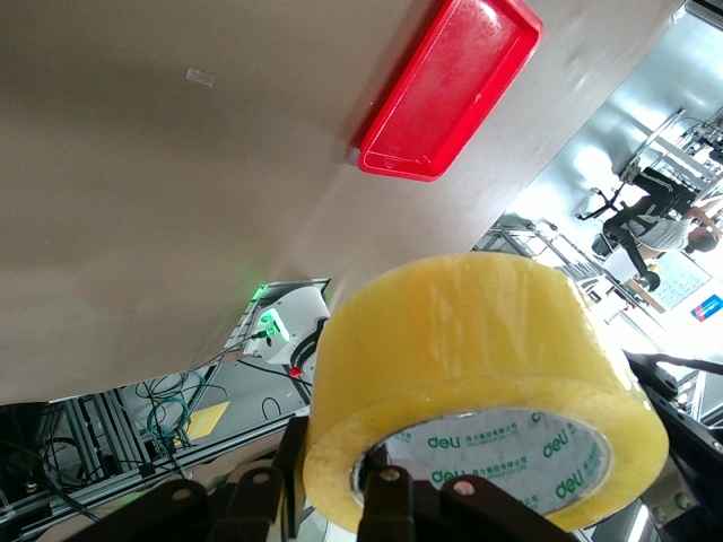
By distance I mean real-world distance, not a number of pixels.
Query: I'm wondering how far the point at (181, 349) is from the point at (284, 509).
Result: approx. 857 mm
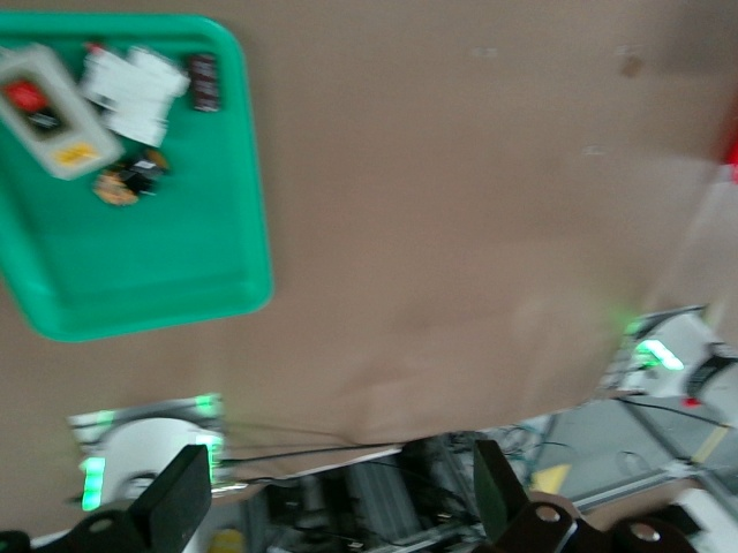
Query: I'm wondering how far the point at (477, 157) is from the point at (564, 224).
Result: approx. 219 mm
